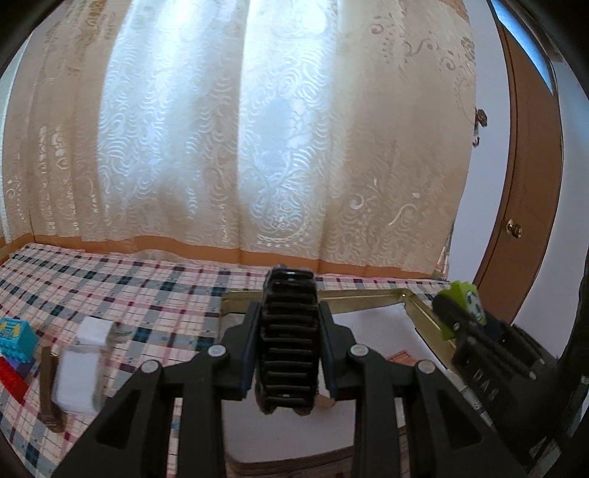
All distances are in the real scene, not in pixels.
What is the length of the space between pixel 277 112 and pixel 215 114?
3.66 inches

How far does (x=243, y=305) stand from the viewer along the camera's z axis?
270mm

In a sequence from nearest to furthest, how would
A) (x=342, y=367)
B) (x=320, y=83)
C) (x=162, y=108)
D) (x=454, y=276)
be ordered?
(x=342, y=367)
(x=320, y=83)
(x=162, y=108)
(x=454, y=276)

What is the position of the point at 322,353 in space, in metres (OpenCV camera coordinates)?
(0.014, 0.043, 0.087)

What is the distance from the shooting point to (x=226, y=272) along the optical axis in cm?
38.8

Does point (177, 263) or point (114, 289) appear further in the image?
point (177, 263)

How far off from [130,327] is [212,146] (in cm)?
28.0

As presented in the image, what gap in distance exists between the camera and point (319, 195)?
362mm

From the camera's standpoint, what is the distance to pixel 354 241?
41.5 cm

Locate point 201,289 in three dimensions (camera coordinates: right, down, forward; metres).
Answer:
(-0.136, 0.060, 0.333)

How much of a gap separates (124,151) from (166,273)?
232 mm

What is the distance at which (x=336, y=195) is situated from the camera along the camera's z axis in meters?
0.379

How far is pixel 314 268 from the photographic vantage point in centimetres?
43.5

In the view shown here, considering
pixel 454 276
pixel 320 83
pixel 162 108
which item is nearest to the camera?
pixel 320 83

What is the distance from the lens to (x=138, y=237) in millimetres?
377

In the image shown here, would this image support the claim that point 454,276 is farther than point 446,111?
Yes

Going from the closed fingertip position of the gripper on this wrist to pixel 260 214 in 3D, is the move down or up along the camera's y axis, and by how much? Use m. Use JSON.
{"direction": "up", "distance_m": 0.097}

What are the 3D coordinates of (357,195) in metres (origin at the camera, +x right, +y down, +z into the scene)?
(0.122, -0.099, 0.376)

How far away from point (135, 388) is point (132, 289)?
1.025ft

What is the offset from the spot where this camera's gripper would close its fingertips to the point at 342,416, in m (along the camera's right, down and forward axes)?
(0.053, 0.124, 0.040)

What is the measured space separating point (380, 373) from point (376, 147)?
368mm

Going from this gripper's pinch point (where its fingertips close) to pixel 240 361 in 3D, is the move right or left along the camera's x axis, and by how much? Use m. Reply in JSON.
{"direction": "left", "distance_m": 0.017}

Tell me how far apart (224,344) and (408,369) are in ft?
0.237

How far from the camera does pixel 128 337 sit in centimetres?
21.1

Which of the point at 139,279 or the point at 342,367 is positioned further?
the point at 139,279

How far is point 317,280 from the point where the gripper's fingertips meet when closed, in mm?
289

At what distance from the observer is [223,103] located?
0.877ft
